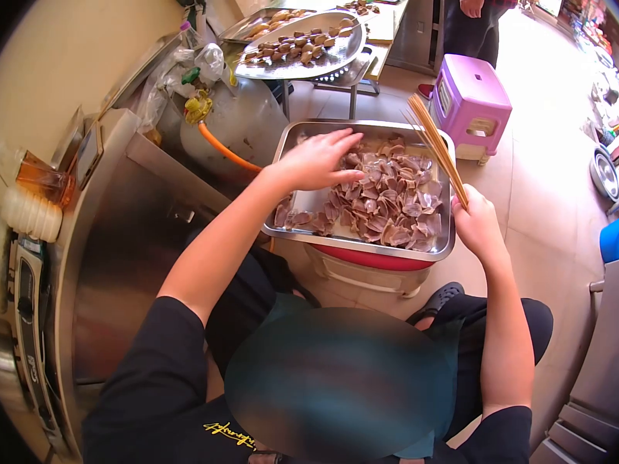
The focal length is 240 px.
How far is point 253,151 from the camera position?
59.2 centimetres

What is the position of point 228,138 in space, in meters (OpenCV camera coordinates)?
(-0.209, -0.239, 0.553)

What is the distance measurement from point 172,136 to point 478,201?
35.21 inches

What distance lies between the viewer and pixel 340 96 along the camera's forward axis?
3.754 feet

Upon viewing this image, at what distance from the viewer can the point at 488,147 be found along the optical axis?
0.701m

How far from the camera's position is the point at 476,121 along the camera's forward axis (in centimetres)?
61.8

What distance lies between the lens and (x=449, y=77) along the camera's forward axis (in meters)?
0.589

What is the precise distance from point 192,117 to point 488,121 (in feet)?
2.961

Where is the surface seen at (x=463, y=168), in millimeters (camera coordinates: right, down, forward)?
(667, -275, 847)

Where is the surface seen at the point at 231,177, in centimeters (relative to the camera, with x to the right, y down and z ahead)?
(-23.7, -16.3, 67.8)

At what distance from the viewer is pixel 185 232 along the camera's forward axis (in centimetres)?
58.4

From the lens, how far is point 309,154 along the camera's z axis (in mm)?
359

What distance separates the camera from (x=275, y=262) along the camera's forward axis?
682 mm

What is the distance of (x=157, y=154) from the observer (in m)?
0.386
